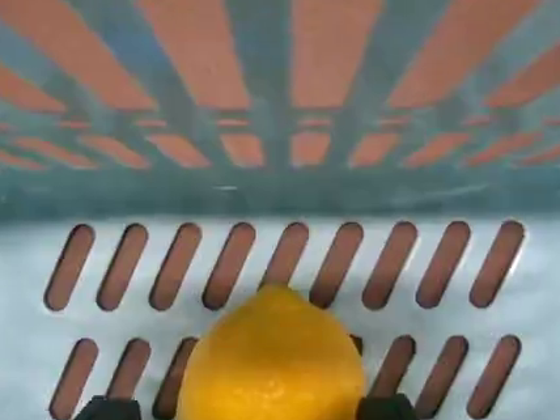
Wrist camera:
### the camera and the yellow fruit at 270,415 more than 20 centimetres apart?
No.

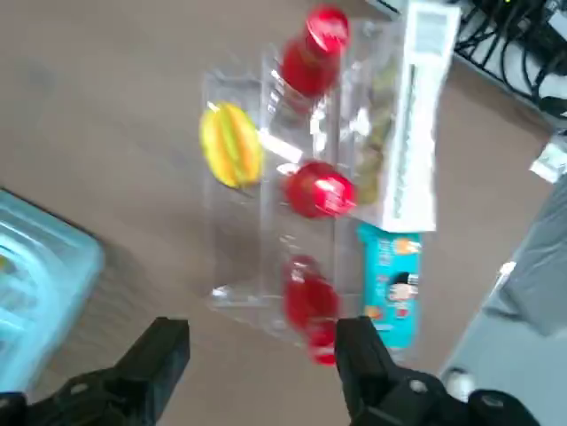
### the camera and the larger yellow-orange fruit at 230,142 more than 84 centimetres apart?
No.

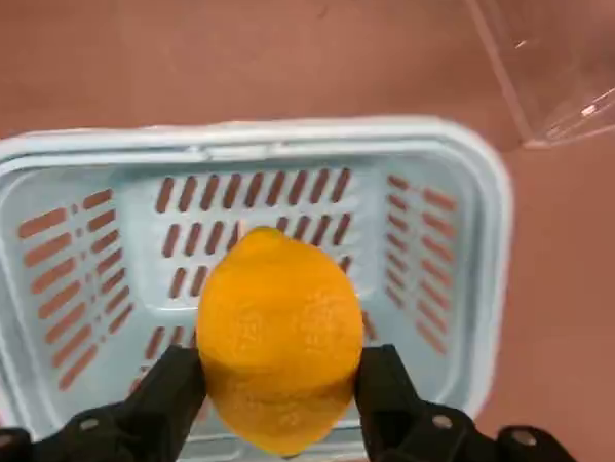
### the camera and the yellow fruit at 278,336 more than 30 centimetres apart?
No.

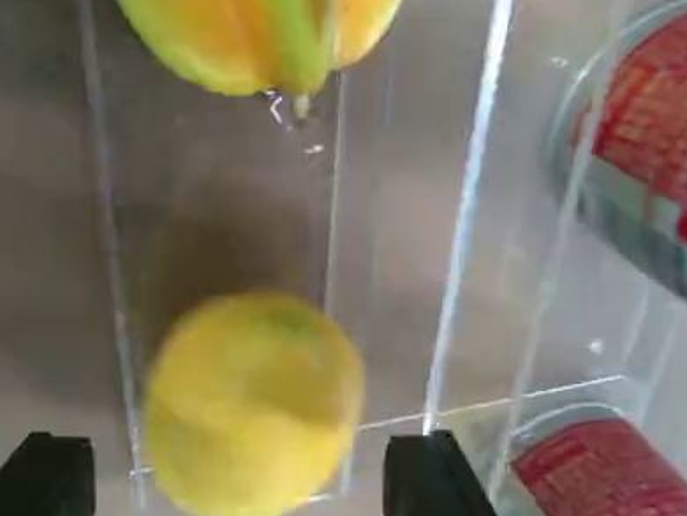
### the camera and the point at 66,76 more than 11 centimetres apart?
Yes.

